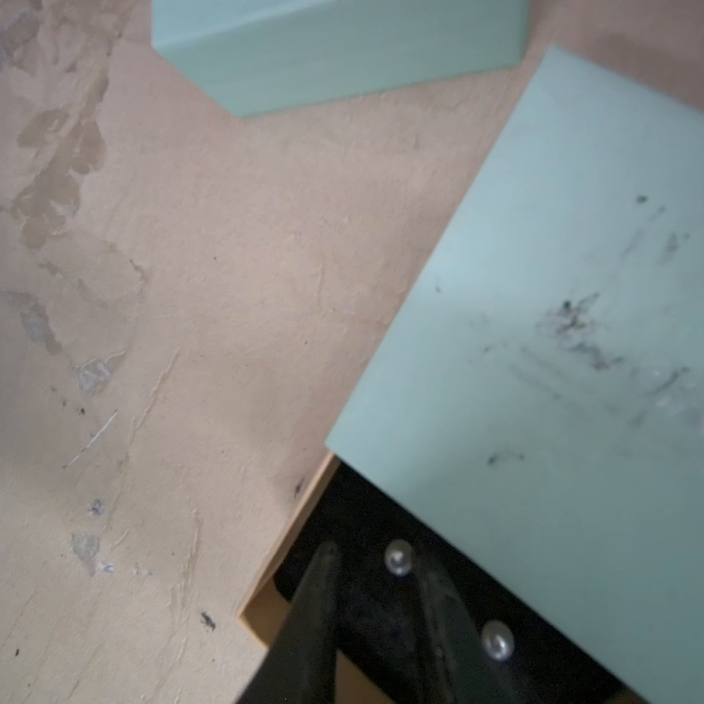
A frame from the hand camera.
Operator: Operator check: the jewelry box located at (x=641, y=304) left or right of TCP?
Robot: I'm going with right.
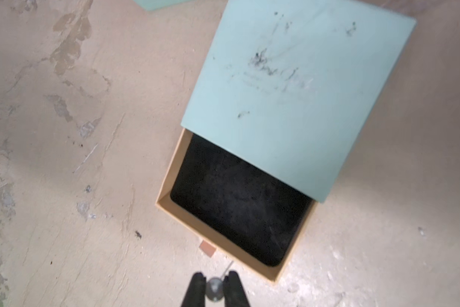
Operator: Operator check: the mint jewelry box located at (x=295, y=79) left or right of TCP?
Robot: I'm going with right.
